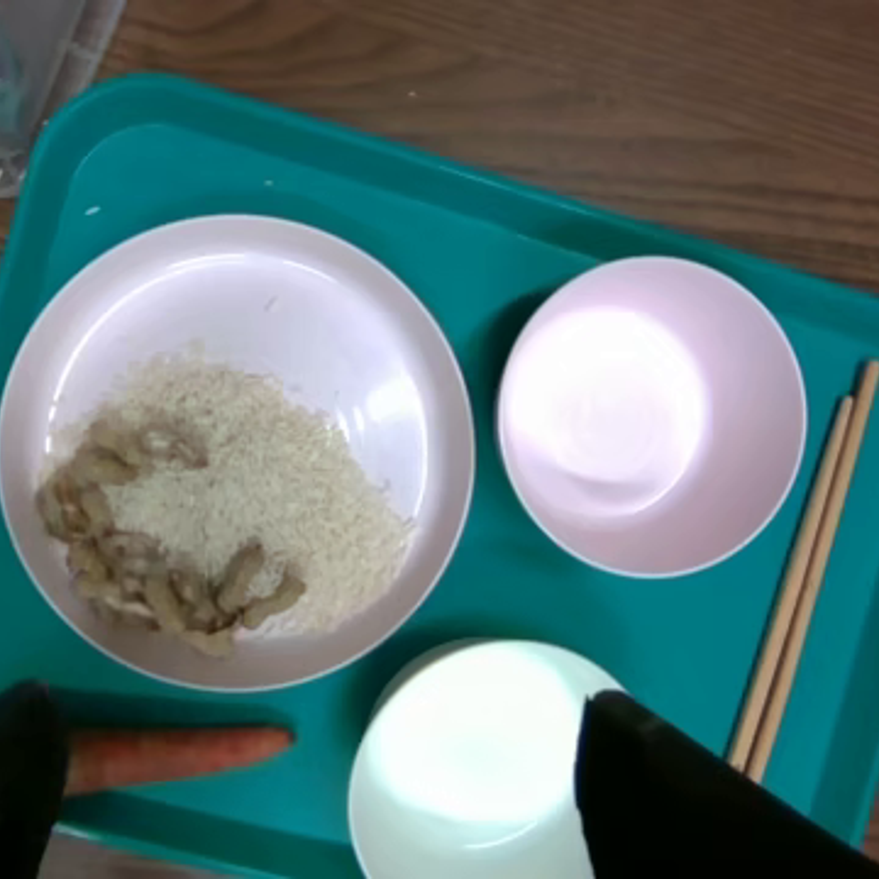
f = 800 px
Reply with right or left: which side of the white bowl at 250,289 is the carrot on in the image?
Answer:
Left
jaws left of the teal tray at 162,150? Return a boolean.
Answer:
False
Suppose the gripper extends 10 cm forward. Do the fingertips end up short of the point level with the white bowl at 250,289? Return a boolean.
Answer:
True
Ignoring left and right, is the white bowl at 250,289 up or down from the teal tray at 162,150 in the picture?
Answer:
Down
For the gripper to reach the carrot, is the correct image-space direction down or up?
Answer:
Down
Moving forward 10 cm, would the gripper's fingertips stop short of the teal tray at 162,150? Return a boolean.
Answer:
True
